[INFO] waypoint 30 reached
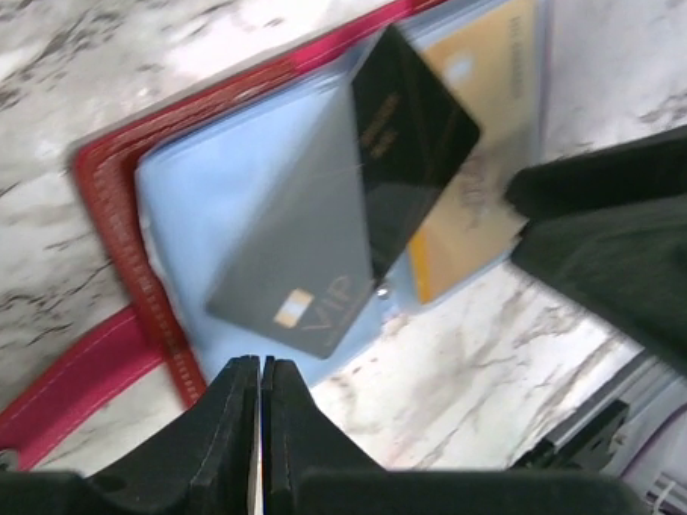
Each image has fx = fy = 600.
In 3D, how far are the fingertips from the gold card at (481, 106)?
About 100 mm.
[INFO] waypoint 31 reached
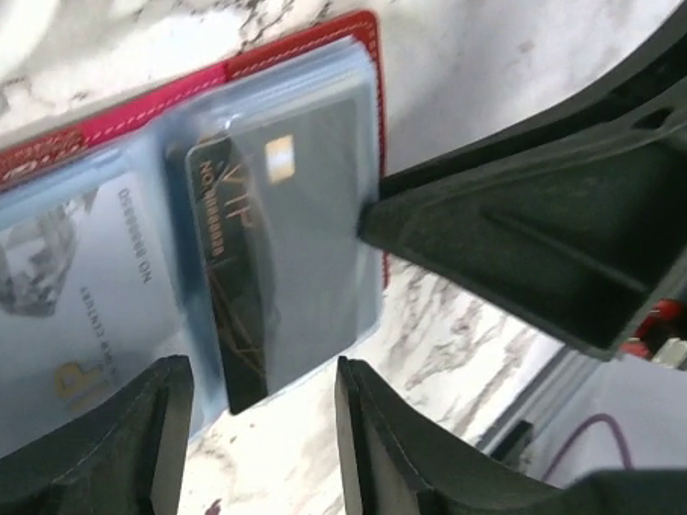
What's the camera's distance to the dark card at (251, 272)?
About 156 mm.
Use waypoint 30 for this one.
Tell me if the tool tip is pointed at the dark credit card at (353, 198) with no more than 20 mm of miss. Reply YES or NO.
NO.
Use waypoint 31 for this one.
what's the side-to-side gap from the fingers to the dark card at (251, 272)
Left 3 mm.
